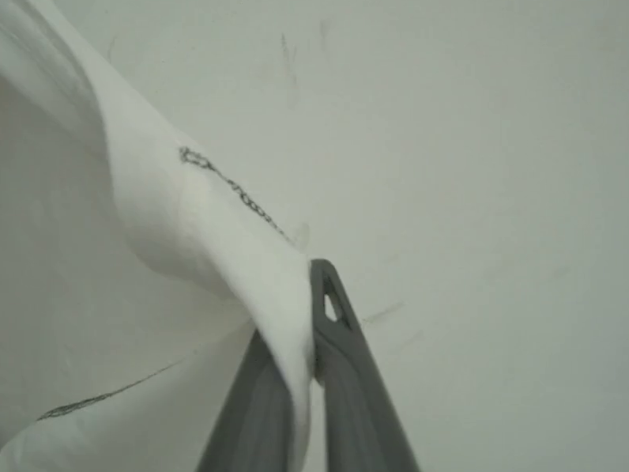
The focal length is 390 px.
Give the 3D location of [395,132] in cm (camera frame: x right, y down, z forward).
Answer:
(4.5, -5.7, 21.5)

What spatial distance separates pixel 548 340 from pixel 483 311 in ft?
0.100

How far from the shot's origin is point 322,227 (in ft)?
0.767

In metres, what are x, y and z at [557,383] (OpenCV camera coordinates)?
(0.113, 0.068, 0.176)

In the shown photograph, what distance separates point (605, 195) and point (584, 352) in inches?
2.78

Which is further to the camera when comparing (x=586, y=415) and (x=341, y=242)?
(x=341, y=242)

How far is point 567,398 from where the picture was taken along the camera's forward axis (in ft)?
0.568

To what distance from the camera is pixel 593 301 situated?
6.69 inches

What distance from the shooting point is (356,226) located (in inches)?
8.81

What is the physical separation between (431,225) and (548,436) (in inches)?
4.52

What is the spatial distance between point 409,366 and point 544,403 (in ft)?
0.212

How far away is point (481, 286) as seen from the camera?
192mm

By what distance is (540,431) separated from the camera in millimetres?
178

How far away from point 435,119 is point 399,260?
7.7 cm

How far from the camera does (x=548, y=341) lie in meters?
0.178

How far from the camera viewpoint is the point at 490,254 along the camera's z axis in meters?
0.191

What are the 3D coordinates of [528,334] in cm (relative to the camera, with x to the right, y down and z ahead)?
(10.2, 4.7, 18.2)

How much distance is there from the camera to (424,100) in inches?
8.28

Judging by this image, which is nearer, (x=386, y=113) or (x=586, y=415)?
(x=586, y=415)

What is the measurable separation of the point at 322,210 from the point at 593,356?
152mm
